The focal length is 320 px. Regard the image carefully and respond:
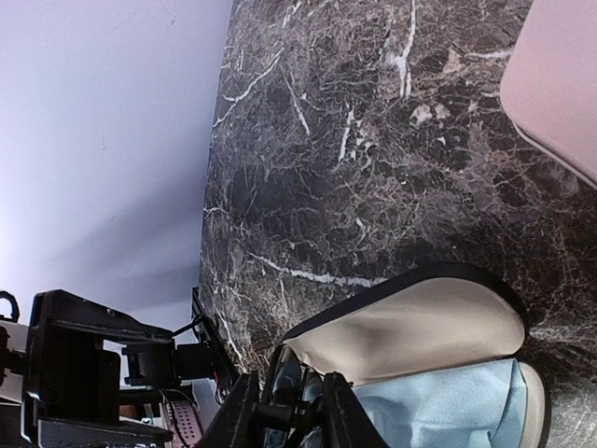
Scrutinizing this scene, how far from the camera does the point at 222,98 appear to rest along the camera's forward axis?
53.9 centimetres

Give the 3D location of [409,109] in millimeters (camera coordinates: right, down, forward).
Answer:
(71, -68, 173)

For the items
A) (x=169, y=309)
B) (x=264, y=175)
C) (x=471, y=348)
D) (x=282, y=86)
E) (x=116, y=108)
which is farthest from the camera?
(x=169, y=309)

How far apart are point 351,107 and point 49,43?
62.8 centimetres

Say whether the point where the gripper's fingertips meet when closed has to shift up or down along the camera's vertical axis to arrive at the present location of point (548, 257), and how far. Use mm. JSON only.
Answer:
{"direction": "up", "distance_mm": 39}

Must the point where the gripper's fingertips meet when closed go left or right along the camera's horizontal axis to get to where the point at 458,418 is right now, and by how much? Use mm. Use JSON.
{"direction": "right", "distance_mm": 74}

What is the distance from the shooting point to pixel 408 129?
0.573 feet

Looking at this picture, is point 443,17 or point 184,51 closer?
point 443,17

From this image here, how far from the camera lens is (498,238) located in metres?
0.125

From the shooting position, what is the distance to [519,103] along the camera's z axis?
0.090 m

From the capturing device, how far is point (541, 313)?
103 millimetres

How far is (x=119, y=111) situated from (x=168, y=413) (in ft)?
2.323

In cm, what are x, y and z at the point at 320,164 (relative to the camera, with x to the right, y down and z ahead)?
(2.5, -4.9, 25.8)

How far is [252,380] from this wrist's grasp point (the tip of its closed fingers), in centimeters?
1.5

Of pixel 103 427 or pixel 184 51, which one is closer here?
pixel 103 427

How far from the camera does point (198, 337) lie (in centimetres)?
56.0

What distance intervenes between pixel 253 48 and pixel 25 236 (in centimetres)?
56.8

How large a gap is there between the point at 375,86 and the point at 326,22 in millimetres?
108

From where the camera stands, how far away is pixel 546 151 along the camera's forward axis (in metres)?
0.102

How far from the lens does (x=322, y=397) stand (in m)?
0.082

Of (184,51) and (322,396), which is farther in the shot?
(184,51)

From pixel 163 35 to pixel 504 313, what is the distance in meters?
0.704

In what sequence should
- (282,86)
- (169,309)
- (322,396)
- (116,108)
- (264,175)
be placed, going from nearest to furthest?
(322,396), (282,86), (264,175), (116,108), (169,309)

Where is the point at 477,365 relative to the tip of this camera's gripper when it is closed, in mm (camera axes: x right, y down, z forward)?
(81, 9, 19)

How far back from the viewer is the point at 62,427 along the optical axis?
0.118 meters

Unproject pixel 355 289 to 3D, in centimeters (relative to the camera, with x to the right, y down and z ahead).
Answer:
(4.5, 4.5, 21.4)
